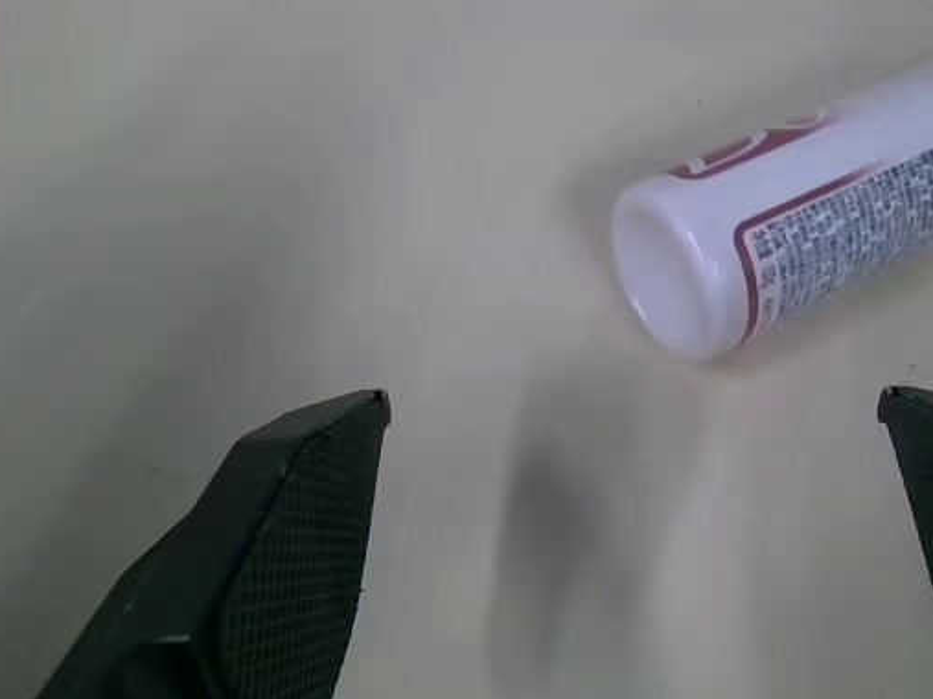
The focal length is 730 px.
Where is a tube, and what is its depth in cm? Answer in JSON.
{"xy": [856, 199], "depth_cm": 14.9}
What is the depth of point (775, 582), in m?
0.138
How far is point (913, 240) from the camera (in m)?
0.163
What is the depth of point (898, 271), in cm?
18.5
